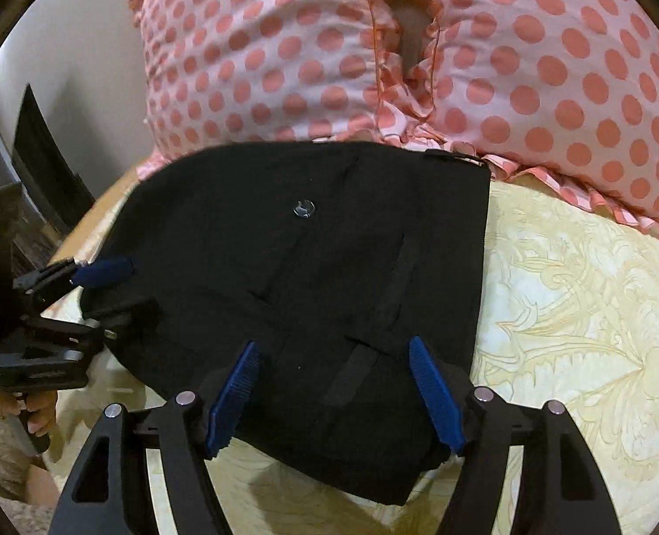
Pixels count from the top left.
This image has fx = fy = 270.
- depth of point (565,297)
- The camera is 0.127 m from point (565,297).
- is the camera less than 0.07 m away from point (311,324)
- no
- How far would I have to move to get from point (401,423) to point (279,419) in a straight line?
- My estimate is 0.052 m.
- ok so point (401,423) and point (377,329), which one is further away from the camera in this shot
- Point (377,329) is the farther one.
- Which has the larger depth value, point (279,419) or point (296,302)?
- Point (296,302) sits farther back.
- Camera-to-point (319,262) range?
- 0.150 m or so.
